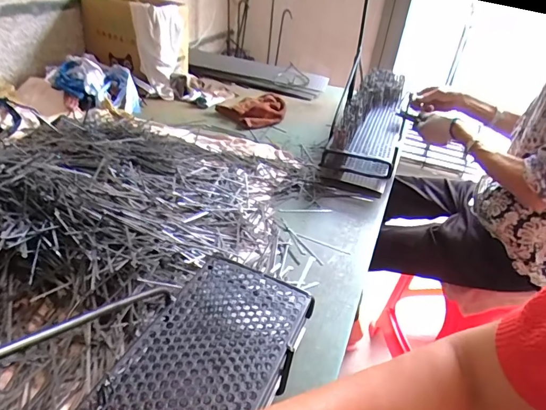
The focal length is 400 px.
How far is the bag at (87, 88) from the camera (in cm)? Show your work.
Edges: (45, 77), (136, 88)
Actual size: about 25.7 cm
Apparent size = sqrt((136 - 45)^2 + (88 - 77)^2) = 92 px
Depth = focal length * actual size / apparent size = 400 * 25.7 / 92 = 111.7 cm
